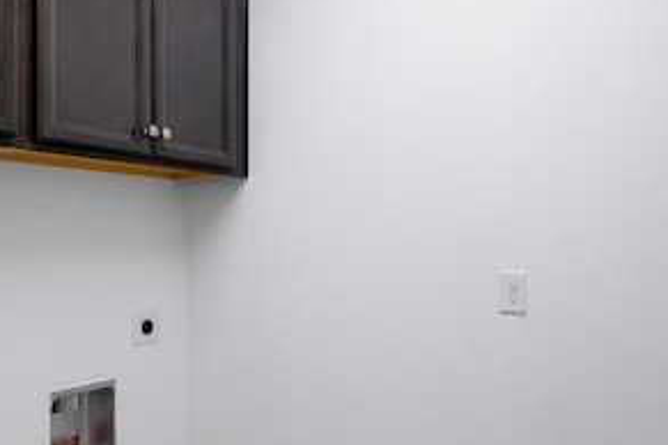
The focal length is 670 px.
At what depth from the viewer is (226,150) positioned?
92.6 inches

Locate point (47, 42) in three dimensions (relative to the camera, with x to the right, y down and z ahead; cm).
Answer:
(-73, -45, 175)

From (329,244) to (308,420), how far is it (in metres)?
0.63

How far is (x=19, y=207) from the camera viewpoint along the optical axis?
2028 millimetres

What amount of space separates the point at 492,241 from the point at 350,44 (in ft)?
2.71

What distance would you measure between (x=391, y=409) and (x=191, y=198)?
1.11 m

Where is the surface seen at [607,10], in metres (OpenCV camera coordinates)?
(0.75, -0.58, 1.85)

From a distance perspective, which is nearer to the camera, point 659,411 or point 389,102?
point 659,411

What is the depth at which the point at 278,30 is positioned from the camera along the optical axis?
243 cm

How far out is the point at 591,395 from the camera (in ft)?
5.99

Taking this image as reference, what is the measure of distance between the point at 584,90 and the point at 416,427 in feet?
3.72

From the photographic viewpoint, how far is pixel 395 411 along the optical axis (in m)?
2.13

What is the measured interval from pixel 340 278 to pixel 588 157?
88cm

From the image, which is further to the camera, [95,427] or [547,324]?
[95,427]

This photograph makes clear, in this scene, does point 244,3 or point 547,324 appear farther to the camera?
point 244,3

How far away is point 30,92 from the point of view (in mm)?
1719

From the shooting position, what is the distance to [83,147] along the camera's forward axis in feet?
6.05

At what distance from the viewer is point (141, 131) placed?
2.01 m

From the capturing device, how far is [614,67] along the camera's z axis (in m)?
1.84

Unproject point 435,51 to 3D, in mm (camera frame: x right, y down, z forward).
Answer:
(317, -528, 2109)

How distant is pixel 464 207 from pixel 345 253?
0.44 metres
